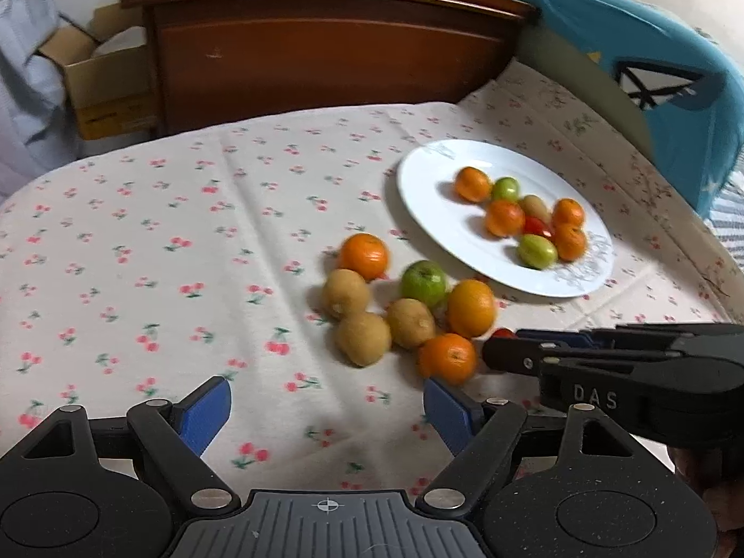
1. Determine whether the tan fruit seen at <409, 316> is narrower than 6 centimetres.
Yep.
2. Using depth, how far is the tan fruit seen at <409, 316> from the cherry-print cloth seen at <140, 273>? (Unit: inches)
6.8
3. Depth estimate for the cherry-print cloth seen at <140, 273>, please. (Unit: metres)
0.244
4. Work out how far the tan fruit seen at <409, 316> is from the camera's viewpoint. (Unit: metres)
0.214
